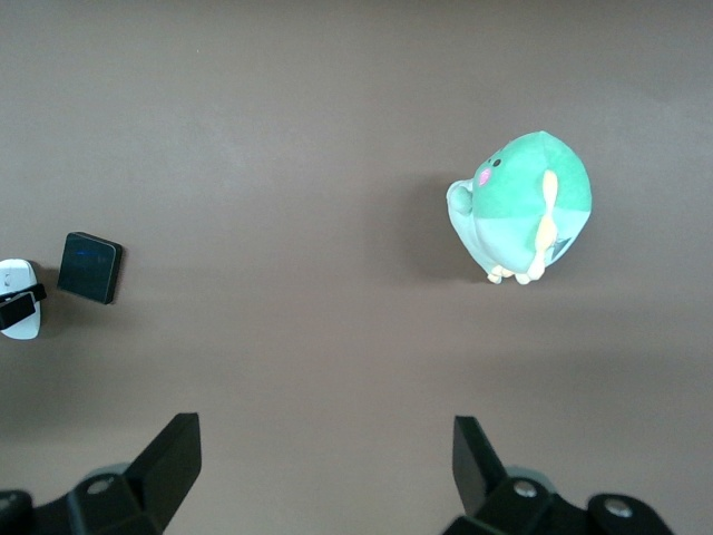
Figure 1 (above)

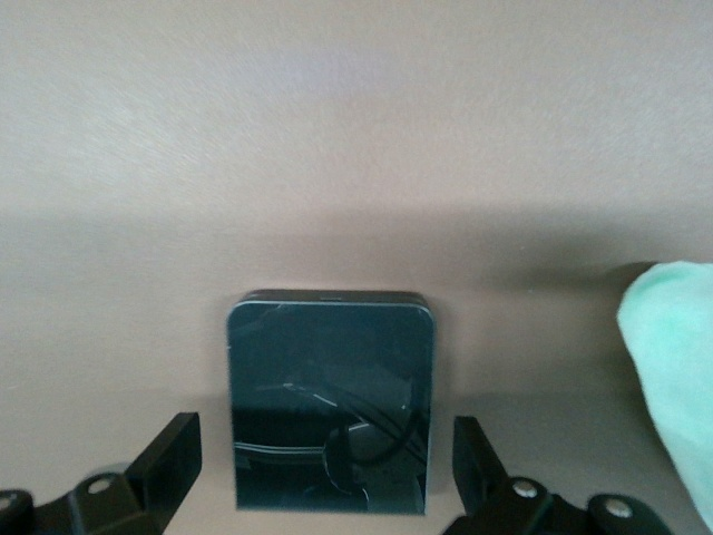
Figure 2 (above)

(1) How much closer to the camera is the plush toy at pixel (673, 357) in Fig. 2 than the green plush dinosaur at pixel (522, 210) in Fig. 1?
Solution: 24.2 centimetres
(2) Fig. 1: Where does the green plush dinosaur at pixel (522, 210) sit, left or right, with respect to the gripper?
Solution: Right
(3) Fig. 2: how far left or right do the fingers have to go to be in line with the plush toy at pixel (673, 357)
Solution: Right by 10.4 centimetres
